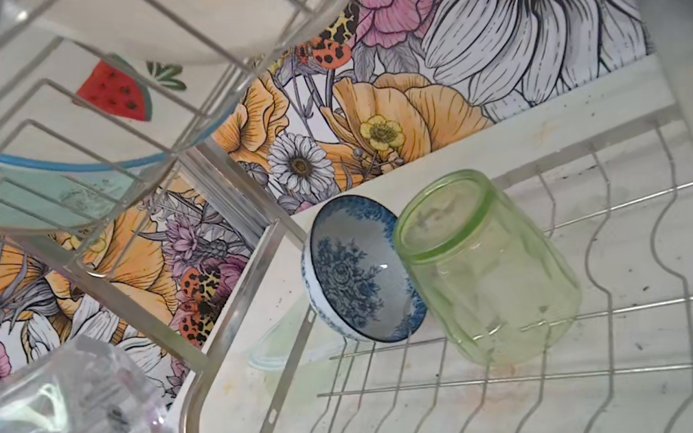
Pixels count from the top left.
1. Would you say the point at (616, 39) is behind the point at (365, 255), depth-wise, from the camera's view?
Yes.
2. Looking from the camera, how much further away is the point at (169, 276) than the point at (100, 184)?
61 cm.
3. how far away is the point at (269, 368) from the camera in this shot
56 cm.
4. Let me know the depth of the point at (367, 100).
68 cm.
5. how far away is the point at (110, 154) from the camera in this shot
18 cm.
6. how far is it the point at (616, 39) to the point at (367, 100)
27 cm.
